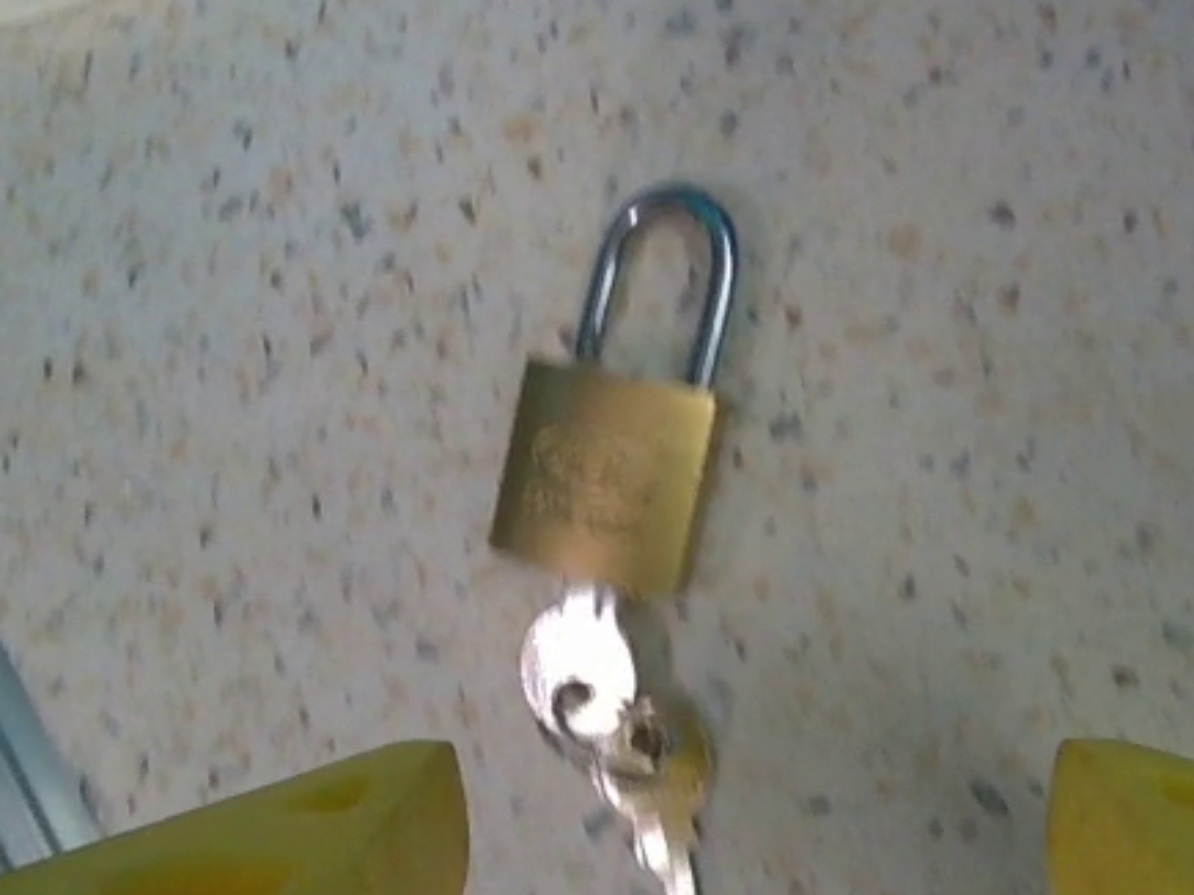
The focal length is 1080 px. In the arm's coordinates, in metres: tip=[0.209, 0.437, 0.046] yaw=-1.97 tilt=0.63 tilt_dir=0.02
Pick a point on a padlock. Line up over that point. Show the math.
Padlock: pixel (610, 459)
Spot straight below the gripper: (834, 726)
Gap right in the picture ≈ -0.024 m
Gap up in the picture ≈ 0.030 m
Picture right, in the arm's axes = (cos(yaw), sin(yaw)) = (cos(-1.97), sin(-1.97)) = (-0.389, -0.921)
Picture up, in the arm's axes = (-sin(yaw), cos(yaw)) = (0.921, -0.389)
Move = gap right × picture right + gap up × picture up = -0.024 × (-0.389, -0.921) + 0.030 × (0.921, -0.389) = (0.037, 0.010) m
New position = tip + move = (0.209, 0.437) + (0.037, 0.010) = (0.246, 0.447) m
Length of the move = √(0.037² + 0.010²) = 0.038 m
Lined up before the move (within 0.02 m)? 0.038 ≥ 0.02, so no
